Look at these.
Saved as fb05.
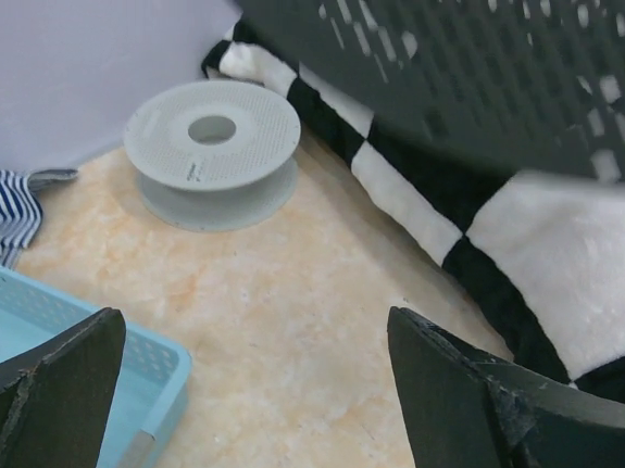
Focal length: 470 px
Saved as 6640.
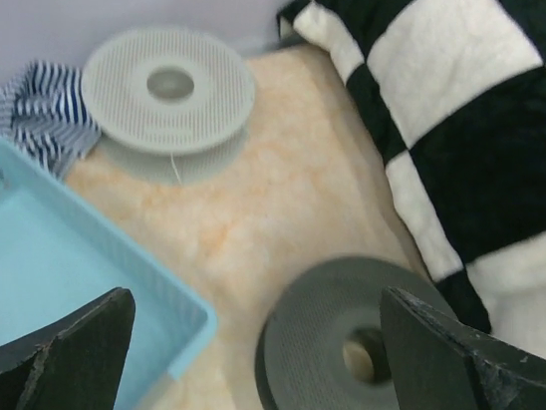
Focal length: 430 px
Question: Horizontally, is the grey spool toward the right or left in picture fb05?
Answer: left

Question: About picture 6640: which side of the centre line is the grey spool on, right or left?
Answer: left

